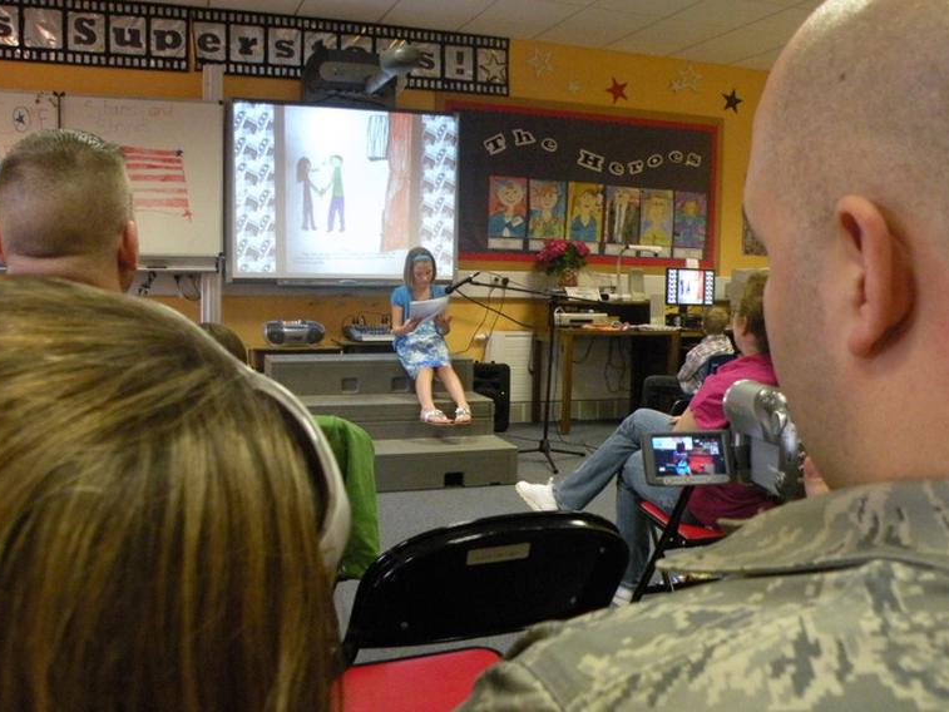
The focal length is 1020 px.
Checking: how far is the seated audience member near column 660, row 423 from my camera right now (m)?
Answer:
about 3.991 m
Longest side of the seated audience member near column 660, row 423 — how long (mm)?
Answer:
about 1301 mm
